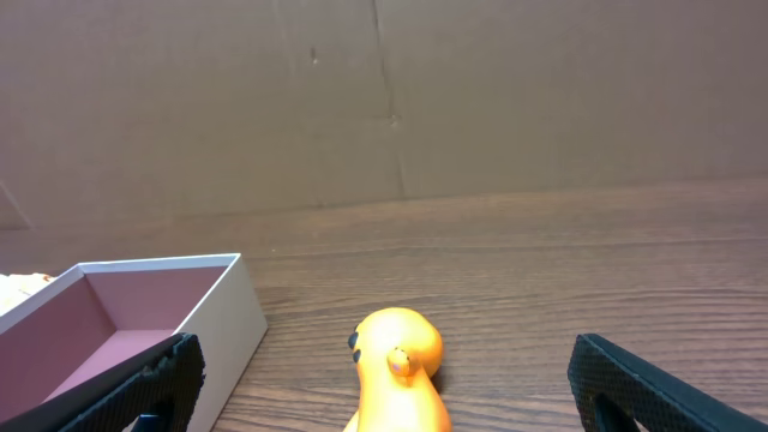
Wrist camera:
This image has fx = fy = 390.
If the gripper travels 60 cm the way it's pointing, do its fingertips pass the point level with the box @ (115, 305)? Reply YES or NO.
YES.
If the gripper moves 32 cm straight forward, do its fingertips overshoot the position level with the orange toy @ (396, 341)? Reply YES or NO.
YES.
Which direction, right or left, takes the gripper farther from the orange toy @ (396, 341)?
Left.
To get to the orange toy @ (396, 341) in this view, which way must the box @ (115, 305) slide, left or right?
Right.
